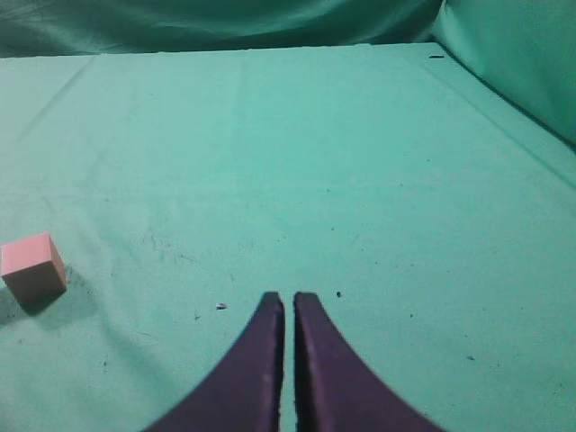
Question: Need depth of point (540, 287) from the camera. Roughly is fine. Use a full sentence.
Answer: The distance between the lens and point (540, 287) is 0.29 metres.

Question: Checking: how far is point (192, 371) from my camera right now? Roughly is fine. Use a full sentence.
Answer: In camera coordinates, point (192, 371) has a depth of 0.25 metres.

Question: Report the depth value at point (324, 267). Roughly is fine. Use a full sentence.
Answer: The estimated depth of point (324, 267) from the camera is 0.31 metres.

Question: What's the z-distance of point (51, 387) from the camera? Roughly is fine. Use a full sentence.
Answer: Along the camera's viewing axis, point (51, 387) is 0.24 metres out.

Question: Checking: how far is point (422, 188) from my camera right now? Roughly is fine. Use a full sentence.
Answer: In this image, the depth of point (422, 188) is roughly 0.38 metres.

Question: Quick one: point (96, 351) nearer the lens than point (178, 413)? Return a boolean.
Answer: False

